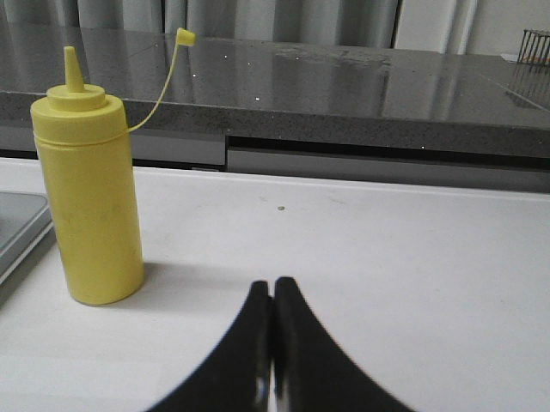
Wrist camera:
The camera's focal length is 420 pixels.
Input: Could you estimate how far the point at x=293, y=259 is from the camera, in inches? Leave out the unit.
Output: 16.8
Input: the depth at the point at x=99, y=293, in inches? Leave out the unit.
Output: 13.7
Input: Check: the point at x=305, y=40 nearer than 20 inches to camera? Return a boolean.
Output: false
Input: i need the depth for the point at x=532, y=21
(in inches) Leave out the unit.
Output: 40.8
